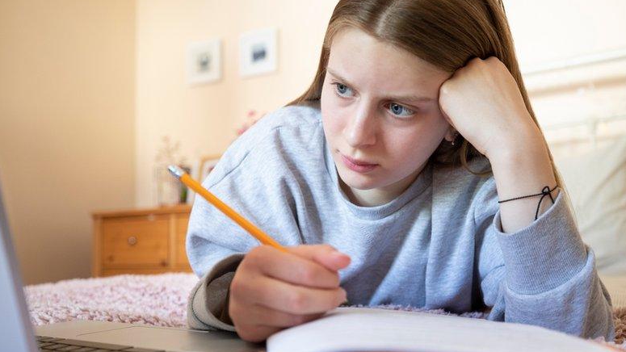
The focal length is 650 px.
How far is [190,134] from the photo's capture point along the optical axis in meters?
3.19

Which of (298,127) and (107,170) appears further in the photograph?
(107,170)

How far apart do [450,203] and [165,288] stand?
22.6 inches

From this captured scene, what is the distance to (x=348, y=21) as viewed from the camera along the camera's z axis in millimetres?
814

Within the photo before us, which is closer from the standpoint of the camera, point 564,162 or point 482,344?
point 482,344

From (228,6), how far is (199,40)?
23cm

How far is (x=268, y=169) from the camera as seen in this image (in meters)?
0.93

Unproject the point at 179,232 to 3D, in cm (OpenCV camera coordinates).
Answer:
(-53, 22, 260)

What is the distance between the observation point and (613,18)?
81.4 inches

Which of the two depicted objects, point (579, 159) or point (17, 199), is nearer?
point (579, 159)

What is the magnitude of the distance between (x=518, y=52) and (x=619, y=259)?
0.87m

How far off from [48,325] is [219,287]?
19cm

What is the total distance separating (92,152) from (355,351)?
3.02 meters

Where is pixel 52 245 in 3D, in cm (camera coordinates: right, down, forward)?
(-117, 31, 298)

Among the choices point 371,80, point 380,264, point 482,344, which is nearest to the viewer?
point 482,344

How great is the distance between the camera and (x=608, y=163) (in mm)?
1768

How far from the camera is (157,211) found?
265 cm

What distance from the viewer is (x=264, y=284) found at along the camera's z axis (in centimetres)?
52

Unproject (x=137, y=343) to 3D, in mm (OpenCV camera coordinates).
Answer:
(-143, 137, 538)

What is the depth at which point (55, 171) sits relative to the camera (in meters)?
3.01

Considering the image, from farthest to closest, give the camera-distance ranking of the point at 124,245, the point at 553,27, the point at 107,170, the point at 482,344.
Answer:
1. the point at 107,170
2. the point at 124,245
3. the point at 553,27
4. the point at 482,344

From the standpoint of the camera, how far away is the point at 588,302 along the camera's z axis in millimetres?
693

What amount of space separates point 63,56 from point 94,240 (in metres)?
0.90
